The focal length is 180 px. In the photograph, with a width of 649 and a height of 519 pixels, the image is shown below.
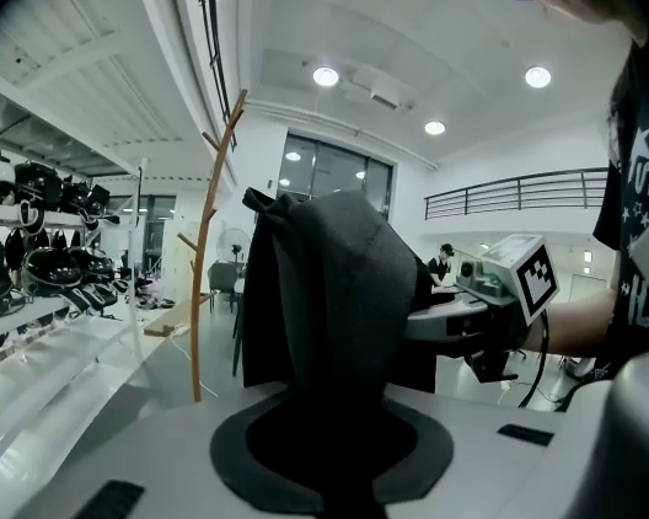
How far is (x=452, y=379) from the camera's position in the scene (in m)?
1.584

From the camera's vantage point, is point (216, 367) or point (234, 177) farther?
point (234, 177)

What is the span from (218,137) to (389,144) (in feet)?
15.929

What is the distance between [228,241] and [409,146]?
6.025 meters

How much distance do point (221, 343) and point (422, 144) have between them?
7.141 metres

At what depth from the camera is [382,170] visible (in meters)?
5.956

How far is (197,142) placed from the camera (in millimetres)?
2122

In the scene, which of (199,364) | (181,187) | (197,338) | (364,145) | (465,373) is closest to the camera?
(197,338)

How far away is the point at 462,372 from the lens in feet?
5.557

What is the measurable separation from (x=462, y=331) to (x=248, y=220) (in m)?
4.898

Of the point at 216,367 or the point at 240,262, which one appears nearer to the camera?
the point at 216,367

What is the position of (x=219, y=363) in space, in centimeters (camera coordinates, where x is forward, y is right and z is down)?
(141.8, -98.1, 94.2)

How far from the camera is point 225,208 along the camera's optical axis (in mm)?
4304

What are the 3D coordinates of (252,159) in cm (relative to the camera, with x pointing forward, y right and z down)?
(444.5, -185.2, -264.8)

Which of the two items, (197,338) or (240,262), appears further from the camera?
(240,262)

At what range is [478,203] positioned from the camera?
4.158 metres

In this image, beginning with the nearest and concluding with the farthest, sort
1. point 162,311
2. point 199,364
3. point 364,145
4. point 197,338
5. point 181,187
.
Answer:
point 197,338 < point 199,364 < point 162,311 < point 181,187 < point 364,145

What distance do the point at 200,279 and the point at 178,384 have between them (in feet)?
3.559

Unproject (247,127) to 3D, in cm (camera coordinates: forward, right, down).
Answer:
(434.5, -204.5, -362.4)

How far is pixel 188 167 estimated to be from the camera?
3.344m

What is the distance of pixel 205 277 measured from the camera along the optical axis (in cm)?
407.4

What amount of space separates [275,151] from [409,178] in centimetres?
429.6

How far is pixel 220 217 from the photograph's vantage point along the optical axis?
4.275 m
